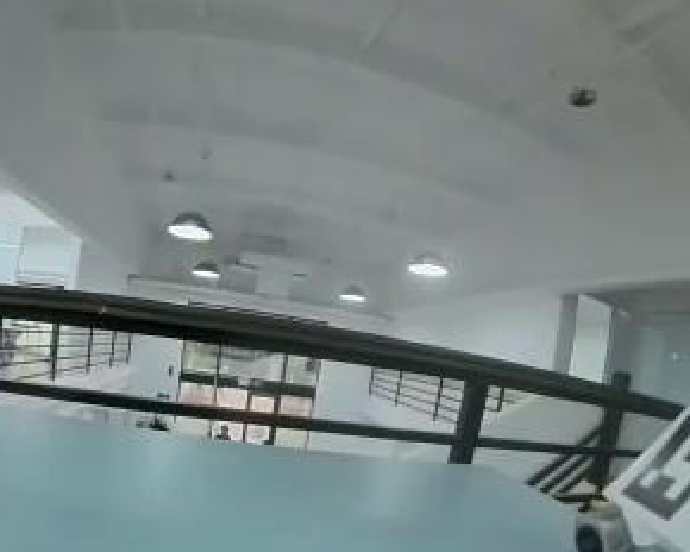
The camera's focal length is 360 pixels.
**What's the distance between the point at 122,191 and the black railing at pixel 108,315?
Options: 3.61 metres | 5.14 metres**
5.14 metres

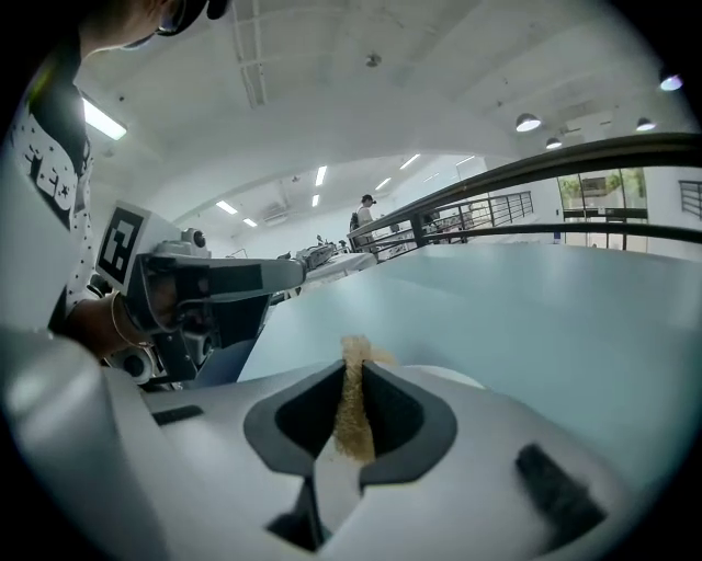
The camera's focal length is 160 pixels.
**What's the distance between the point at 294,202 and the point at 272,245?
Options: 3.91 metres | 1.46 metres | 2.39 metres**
1.46 metres

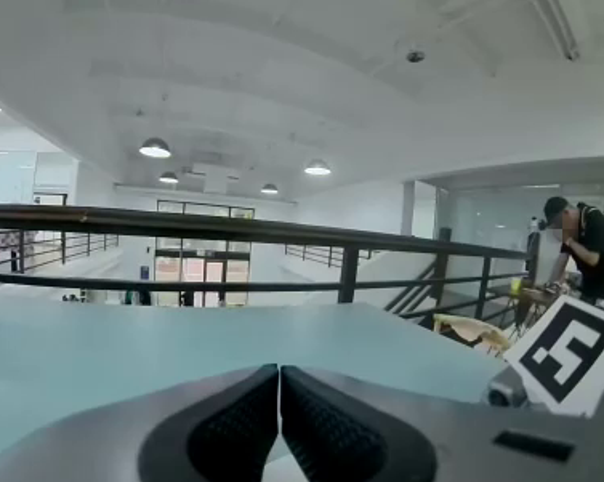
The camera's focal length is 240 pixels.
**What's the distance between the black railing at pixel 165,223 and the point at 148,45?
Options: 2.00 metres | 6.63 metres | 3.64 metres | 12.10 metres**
3.64 metres

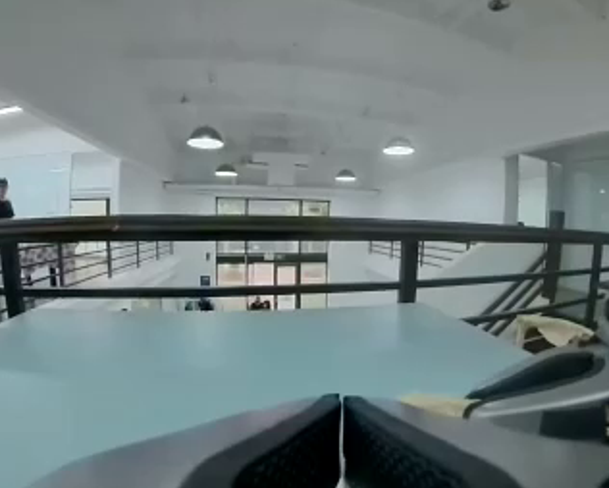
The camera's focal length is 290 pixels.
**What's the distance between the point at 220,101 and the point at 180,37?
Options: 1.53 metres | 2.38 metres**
1.53 metres

